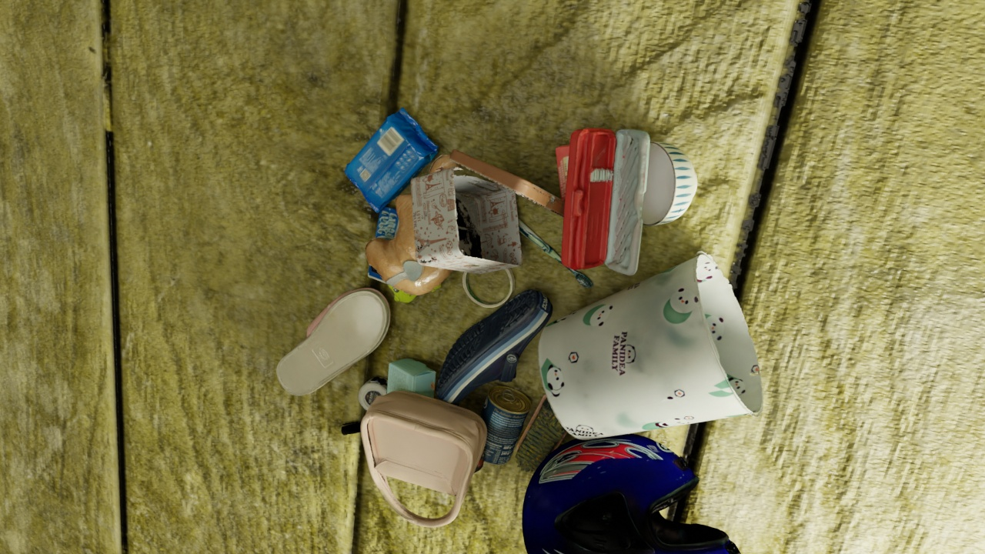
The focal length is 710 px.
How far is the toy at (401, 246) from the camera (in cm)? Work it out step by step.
Edge pixels: (456, 164), (382, 278)
True size across the line of sight ~ 21.6 cm
Size in the image = sqrt((456 - 382)**2 + (278 - 164)**2) = 136 px
Distance from the camera = focal length * true size / size in the image = 710 * 21.6 / 136 = 112.8 cm
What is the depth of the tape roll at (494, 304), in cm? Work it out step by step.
Edge pixels: (462, 288), (514, 288)
True size across the line of sight ~ 8.5 cm
Size in the image = 514 - 462 = 52 px
Distance from the camera = focal length * true size / size in the image = 710 * 8.5 / 52 = 116.1 cm
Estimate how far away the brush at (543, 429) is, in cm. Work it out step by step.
Edge pixels: (554, 414), (521, 469)
True size across the line of sight ~ 10.6 cm
Size in the image = sqrt((554 - 521)**2 + (469 - 414)**2) = 64 px
Distance from the camera = focal length * true size / size in the image = 710 * 10.6 / 64 = 117.6 cm
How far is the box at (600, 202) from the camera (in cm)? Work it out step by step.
Edge pixels: (608, 129), (595, 267)
True size across the line of sight ~ 19.3 cm
Size in the image = sqrt((608 - 595)**2 + (267 - 129)**2) = 139 px
Distance from the camera = focal length * true size / size in the image = 710 * 19.3 / 139 = 98.6 cm
